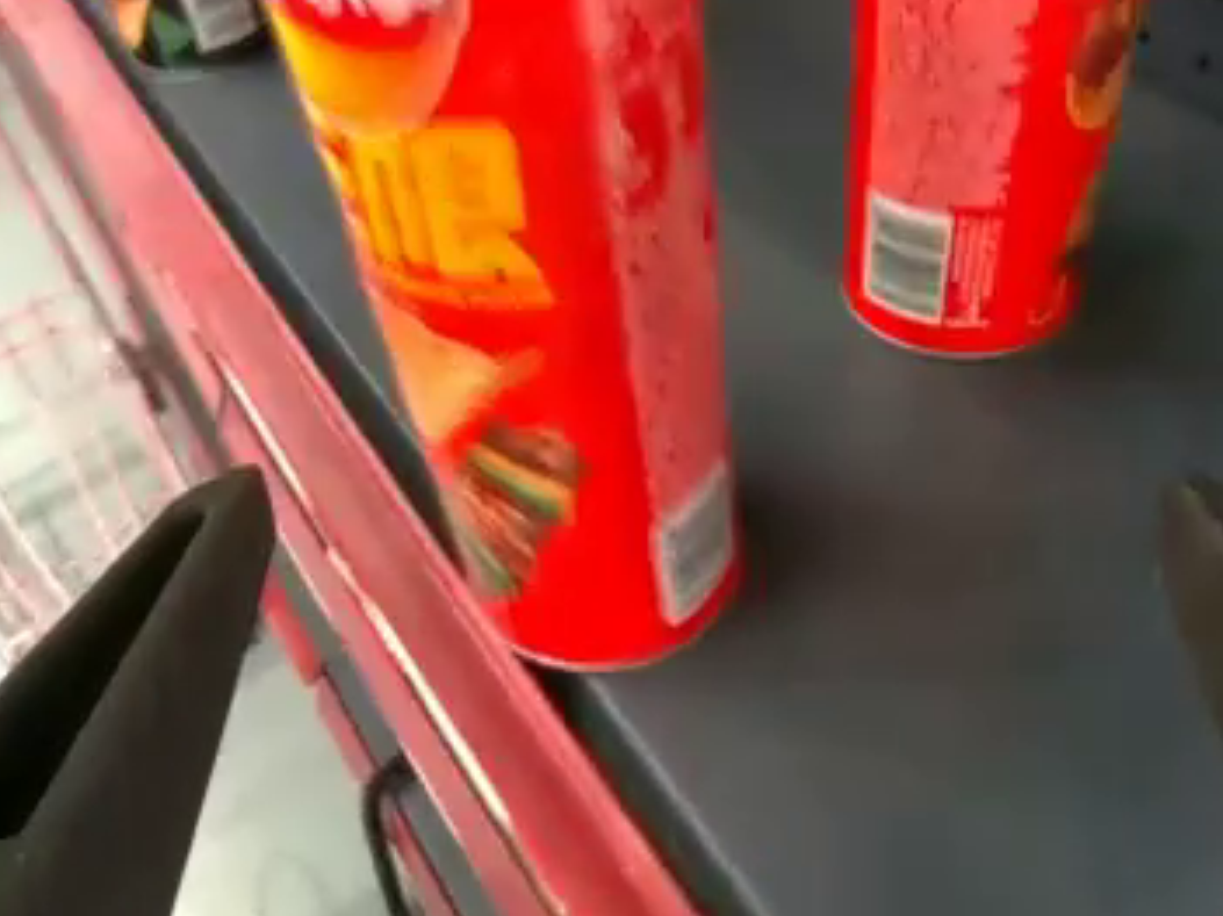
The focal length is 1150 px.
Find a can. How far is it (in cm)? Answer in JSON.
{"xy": [1005, 1], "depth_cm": 24.5}
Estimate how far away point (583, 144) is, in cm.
16.2
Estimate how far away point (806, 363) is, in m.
0.32
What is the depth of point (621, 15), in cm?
15.2
